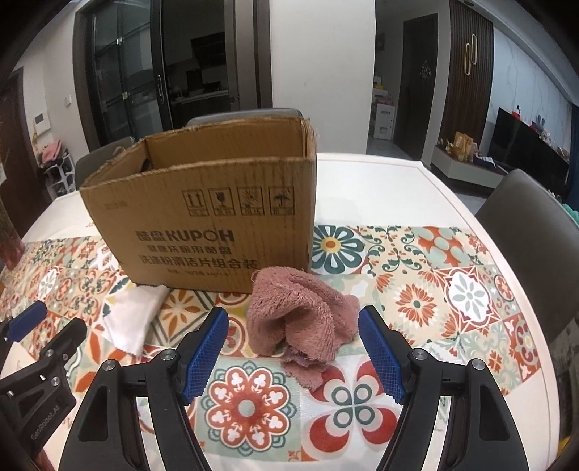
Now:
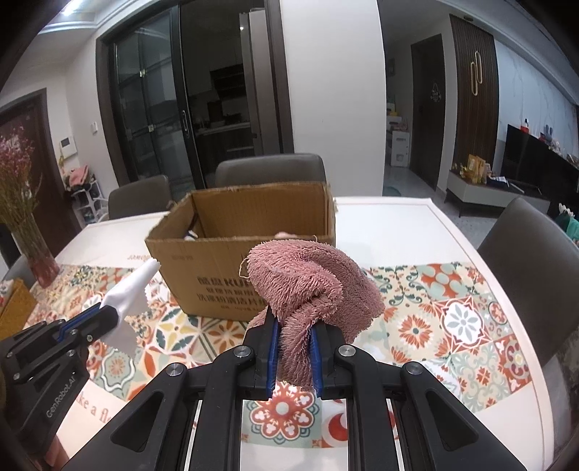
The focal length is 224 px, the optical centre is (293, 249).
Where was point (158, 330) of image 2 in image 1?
[105, 305]
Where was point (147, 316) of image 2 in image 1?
[96, 288]
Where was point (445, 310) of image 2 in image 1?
[449, 280]
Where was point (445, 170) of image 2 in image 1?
[430, 145]
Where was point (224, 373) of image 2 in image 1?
on the gripper
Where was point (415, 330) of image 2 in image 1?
[416, 304]
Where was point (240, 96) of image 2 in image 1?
[220, 64]
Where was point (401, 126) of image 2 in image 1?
[386, 100]
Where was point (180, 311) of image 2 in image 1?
[128, 280]
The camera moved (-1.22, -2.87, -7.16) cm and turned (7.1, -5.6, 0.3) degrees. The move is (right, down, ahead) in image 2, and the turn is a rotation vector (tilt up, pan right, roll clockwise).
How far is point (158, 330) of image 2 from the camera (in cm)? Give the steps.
Same point in image 1: (105, 305)
Lens distortion: too large to triangulate
Depth ≈ 30.3 cm
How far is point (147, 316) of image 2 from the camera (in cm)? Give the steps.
Same point in image 1: (96, 288)
Lens distortion: too large to triangulate
Depth ≈ 32.7 cm
